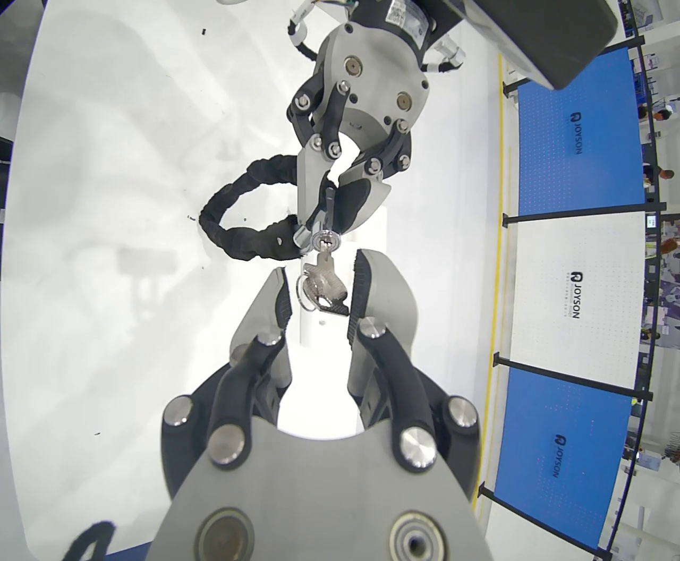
| real distance the point at (483, 138) to the point at (526, 344) (cm) | 201 |
| camera range to the point at (70, 494) (cm) | 31 |
| line length the point at (570, 500) to the point at (430, 336) (cm) | 212 |
